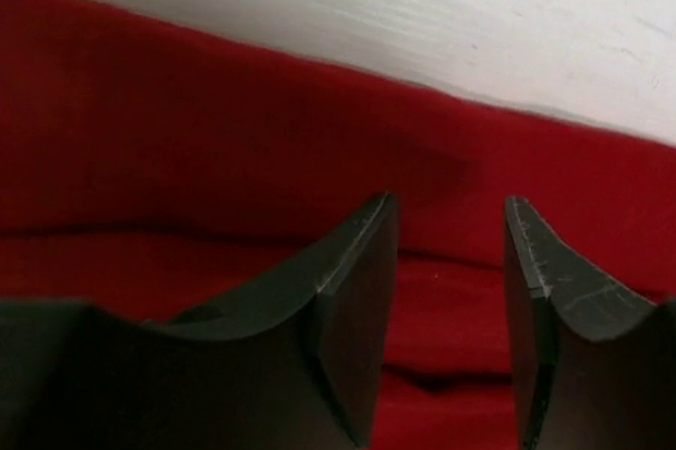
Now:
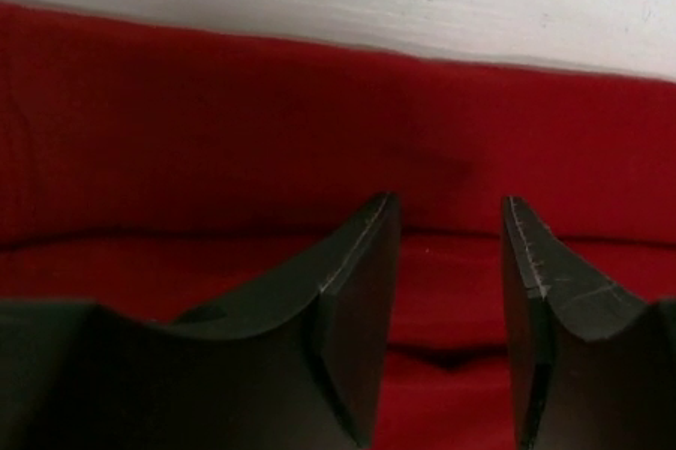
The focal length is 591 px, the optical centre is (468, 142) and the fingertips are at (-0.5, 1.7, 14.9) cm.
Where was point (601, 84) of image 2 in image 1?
[606, 139]
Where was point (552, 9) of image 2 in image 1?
[575, 68]
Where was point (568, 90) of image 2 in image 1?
[578, 141]
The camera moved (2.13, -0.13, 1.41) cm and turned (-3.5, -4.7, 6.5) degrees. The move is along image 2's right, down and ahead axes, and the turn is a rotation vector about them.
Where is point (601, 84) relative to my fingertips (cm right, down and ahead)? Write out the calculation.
Same point in image 1: (606, 139)
Lens distortion: small
With the camera's turn undone = (606, 139) rotated by (3.5, 4.7, -6.5) degrees = (655, 84)
Shift in x = 655 - 601 = 54 px
Pixels from centre = 655 - 468 = 187 px
Depth = (focal length * move right - pixels from centre * move ahead) / shift = (591 * 2.13 - 187 * 1.41) / 54 = (1258.83 - 263.67) / 54 = 995.16 / 54 = 18.4 cm
Right of the camera = (x - centre x) * depth / focal length = (601 - 468) * 18.4 / 591 = 4.1 cm
Down from the camera = (y - centre y) * depth / focal length = (84 - 142) * 18.4 / 591 = -1.8 cm
From the fingertips = (right, down, depth) - fingertips = (4.1, -1.8, 18.4) - (-0.5, 1.7, 14.9) = (4.6, -3.5, 3.5) cm
Is that point where the fingertips would close? no
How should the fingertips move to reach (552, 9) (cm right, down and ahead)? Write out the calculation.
Same point in image 1: (575, 68)
Lens distortion: small
With the camera's turn undone = (575, 68) rotated by (3.5, 4.7, -6.5) degrees = (616, 15)
Shift in x = 616 - 552 = 64 px
Pixels from centre = 616 - 468 = 148 px
Depth = (focal length * move right - pixels from centre * move ahead) / shift = (591 * 2.13 - 148 * 1.41) / 64 = (1258.83 - 208.68) / 64 = 1050.15 / 64 = 16.4 cm
Right of the camera = (x - centre x) * depth / focal length = (552 - 468) * 16.4 / 591 = 2.3 cm
Down from the camera = (y - centre y) * depth / focal length = (9 - 142) * 16.4 / 591 = -3.7 cm
From the fingertips = (right, down, depth) - fingertips = (2.3, -3.7, 16.4) - (-0.5, 1.7, 14.9) = (2.8, -5.4, 1.5) cm
Is that point where the fingertips would close? no
